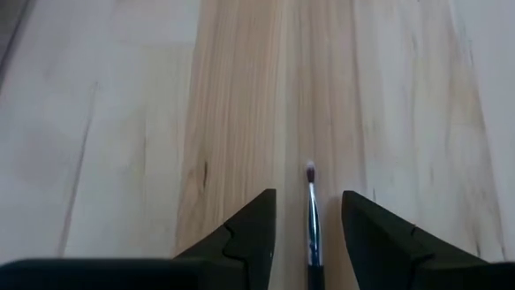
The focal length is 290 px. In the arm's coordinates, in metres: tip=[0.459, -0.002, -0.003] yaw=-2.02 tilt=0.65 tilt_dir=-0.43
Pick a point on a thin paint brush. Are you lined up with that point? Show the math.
Thin paint brush: pixel (311, 224)
Going straight down, the gripper lands at: (308, 203)
Offset right in the image ≈ 0.001 m
Offset up in the image ≈ -0.009 m
Image right, in the arm's axes = (cos(yaw), sin(yaw)) = (cos(-2.02), sin(-2.02)) = (-0.434, -0.901)
Image up, in the arm's axes = (-sin(yaw), cos(yaw)) = (0.901, -0.434)
Move = offset right · image right + offset up · image up = 0.001 · (-0.434, -0.901) + (-0.009) · (0.901, -0.434) = (-0.009, 0.003) m
Target = tip + move = (0.459, -0.002) + (-0.009, 0.003) = (0.450, 0.001) m
Distance to move = √((-0.009)² + 0.003²) = 0.009 m
Lined up (within 0.02 m)? 0.009 < 0.02, so yes
